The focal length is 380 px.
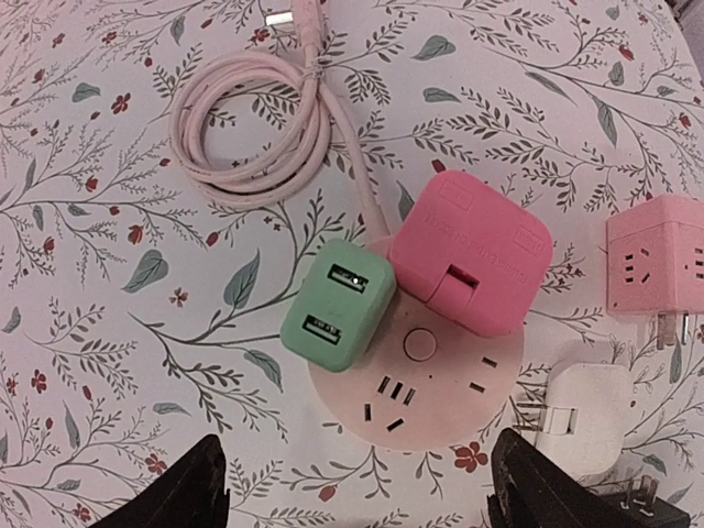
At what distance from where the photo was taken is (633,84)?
213mm

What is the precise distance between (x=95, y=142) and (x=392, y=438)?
0.258m

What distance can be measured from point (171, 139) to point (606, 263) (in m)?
0.269

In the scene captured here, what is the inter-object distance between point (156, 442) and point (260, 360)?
85 mm

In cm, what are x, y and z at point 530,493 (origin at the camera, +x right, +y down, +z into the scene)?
(4.0, 5.2, 6.7)

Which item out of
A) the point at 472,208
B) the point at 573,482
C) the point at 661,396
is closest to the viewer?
the point at 573,482

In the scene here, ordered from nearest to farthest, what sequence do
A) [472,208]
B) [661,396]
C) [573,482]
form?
[573,482]
[472,208]
[661,396]

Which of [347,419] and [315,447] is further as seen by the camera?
[315,447]

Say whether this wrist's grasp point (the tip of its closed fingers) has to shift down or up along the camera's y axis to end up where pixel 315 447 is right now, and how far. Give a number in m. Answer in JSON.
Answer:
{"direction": "down", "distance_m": 0.044}

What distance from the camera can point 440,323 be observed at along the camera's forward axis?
0.160m

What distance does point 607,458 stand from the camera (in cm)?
16.0

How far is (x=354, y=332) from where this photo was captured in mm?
115

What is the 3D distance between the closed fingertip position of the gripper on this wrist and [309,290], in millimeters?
53

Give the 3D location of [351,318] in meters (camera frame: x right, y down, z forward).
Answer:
(-0.001, 0.017, 0.115)

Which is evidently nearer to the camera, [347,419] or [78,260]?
[347,419]

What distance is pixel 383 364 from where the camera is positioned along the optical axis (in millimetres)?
158

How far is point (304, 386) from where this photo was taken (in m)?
0.185

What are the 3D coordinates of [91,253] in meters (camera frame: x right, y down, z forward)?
(-0.164, -0.005, 0.196)

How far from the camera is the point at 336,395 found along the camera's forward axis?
0.156 m

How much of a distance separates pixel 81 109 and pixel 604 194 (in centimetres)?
36.8

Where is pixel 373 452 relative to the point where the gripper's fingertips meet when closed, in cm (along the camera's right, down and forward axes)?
(0.9, 4.7, 8.6)

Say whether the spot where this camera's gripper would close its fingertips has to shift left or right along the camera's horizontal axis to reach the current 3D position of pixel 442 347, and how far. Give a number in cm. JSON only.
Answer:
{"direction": "right", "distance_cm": 3.8}

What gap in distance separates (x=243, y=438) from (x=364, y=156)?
0.167 m

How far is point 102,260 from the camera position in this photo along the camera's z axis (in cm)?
19.5

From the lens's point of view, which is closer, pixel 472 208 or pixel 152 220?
pixel 472 208

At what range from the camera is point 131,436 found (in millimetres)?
180

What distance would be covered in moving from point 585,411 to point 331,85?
0.782 feet
